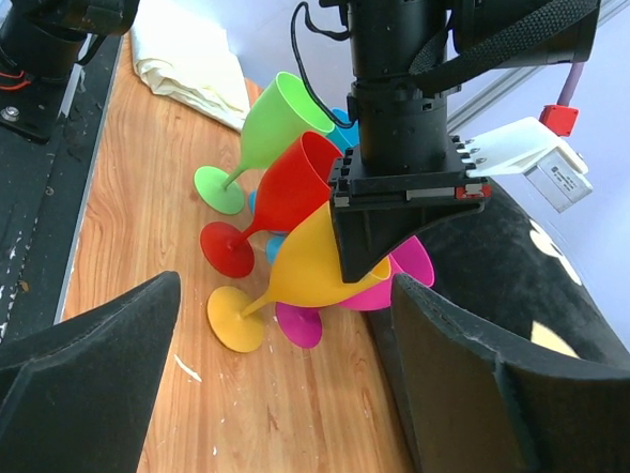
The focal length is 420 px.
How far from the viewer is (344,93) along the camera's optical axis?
2.836 ft

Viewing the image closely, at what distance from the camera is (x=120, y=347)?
99mm

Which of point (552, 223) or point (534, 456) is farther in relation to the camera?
point (552, 223)

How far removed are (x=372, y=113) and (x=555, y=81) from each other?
0.781 metres

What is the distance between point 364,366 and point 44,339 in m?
0.506

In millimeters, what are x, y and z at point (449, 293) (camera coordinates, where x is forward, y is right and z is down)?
(497, 159, 67)

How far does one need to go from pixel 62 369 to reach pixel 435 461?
87 millimetres

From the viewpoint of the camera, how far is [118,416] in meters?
0.099

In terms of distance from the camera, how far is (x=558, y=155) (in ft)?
0.801

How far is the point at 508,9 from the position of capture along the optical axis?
0.198 metres

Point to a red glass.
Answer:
(295, 183)

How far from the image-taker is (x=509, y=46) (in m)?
0.199

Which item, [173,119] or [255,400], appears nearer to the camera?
[255,400]

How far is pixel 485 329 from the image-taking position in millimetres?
94

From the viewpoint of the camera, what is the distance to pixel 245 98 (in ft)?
2.169

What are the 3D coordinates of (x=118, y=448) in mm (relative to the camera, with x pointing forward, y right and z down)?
(99, -48, 51)

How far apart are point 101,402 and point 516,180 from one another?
0.887 m

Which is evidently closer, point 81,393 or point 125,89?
point 81,393
